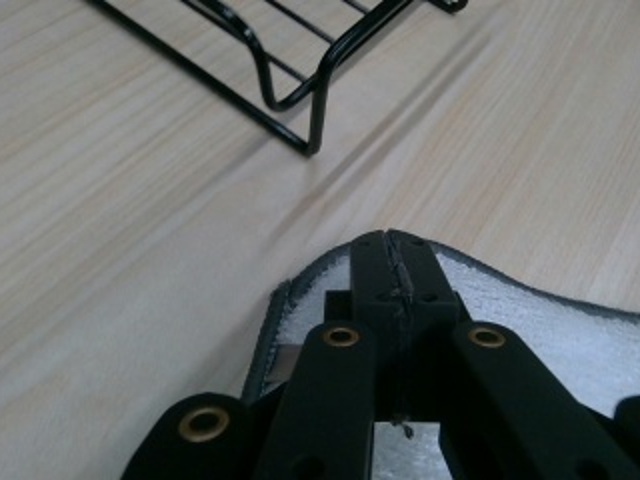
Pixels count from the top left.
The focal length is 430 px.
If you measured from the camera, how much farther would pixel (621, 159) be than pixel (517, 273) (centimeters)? The depth gap between pixel (517, 273) and the farther pixel (621, 159) is 2.7 cm.
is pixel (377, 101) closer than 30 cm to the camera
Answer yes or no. Yes
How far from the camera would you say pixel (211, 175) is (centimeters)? The depth at pixel (211, 175) is 14.4 cm.
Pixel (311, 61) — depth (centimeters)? Along the camera's viewing axis, pixel (311, 61) is 17.0 cm out.
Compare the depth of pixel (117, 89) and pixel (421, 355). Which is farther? Between pixel (421, 355) and pixel (117, 89), the one that lies farther from the camera is pixel (117, 89).
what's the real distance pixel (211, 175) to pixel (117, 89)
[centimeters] The distance of pixel (211, 175) from pixel (117, 89) is about 4.9 cm.
